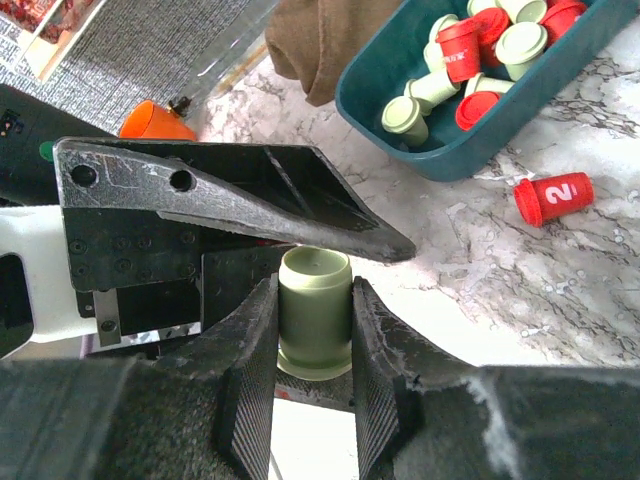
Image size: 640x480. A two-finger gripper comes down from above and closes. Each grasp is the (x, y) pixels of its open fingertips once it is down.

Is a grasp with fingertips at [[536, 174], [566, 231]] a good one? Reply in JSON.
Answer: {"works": true}

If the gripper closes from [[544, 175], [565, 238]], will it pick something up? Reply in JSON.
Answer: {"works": true}

